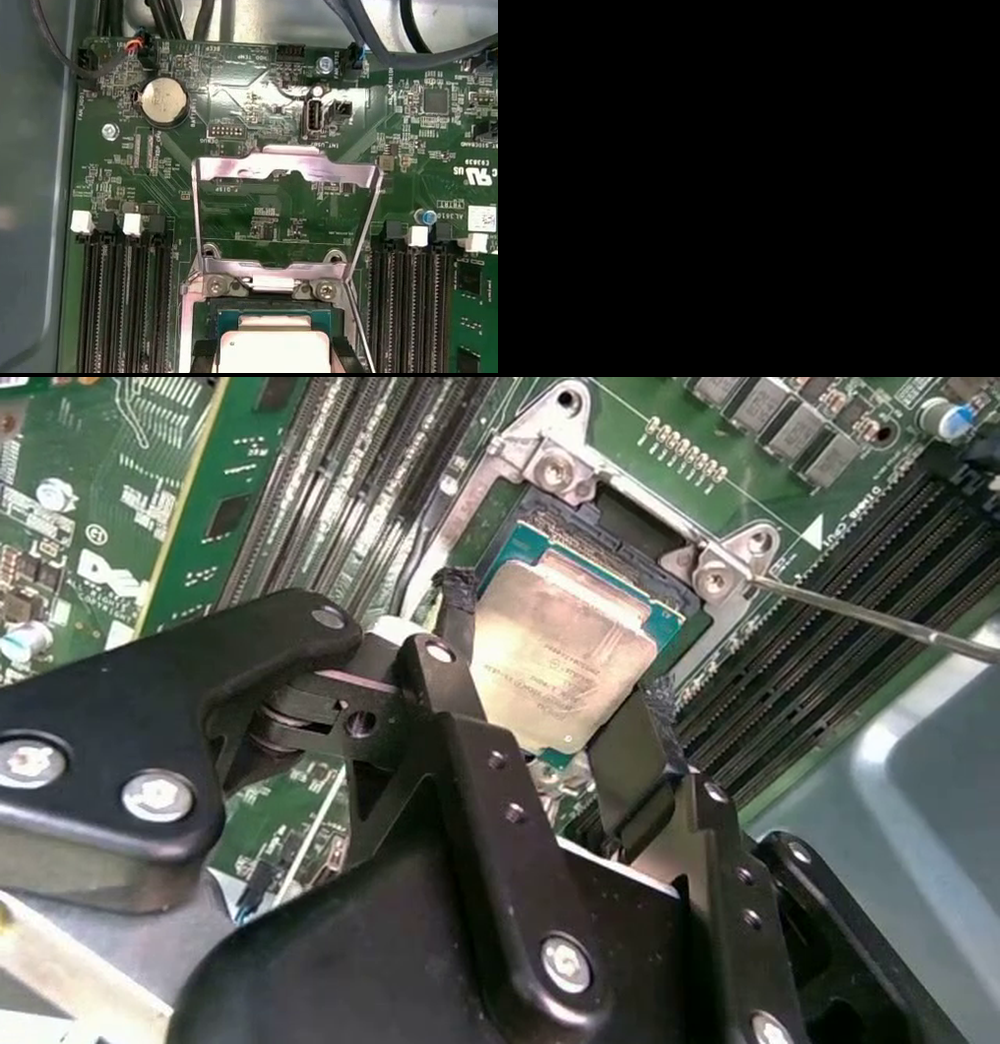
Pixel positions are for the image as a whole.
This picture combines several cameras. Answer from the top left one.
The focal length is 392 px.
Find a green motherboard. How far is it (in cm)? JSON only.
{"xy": [263, 85], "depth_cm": 17.6}
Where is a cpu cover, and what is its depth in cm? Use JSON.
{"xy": [282, 164], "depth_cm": 12.3}
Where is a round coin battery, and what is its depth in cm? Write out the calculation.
Location: (163, 102)
Edge pixels: (149, 82), (176, 119)
Span in pixels = √((176 - 149)² + (119 - 82)²) = 46 px
Real span ≈ 2.0 cm
Distance = focal length · real span / span in pixels = 392 · 2.0 / 46 = 17.0 cm
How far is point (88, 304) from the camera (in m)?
0.166
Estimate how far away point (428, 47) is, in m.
0.192
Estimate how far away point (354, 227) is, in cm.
17.3
